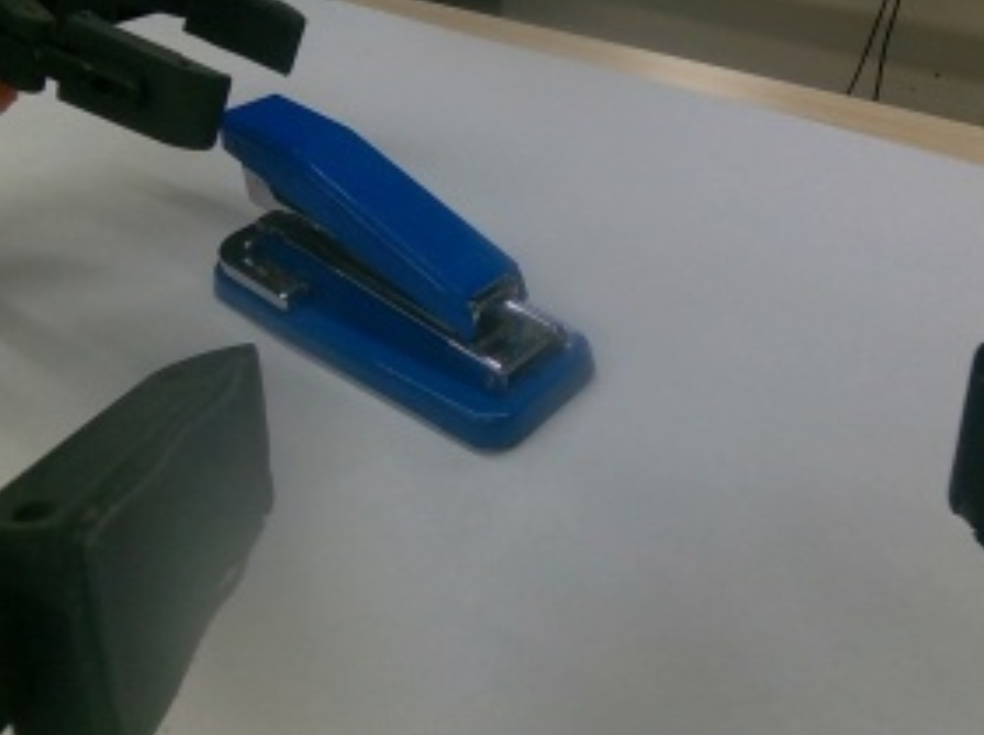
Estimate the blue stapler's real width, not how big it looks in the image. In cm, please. 5.7 cm.
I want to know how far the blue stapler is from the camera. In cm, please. 23.0 cm.
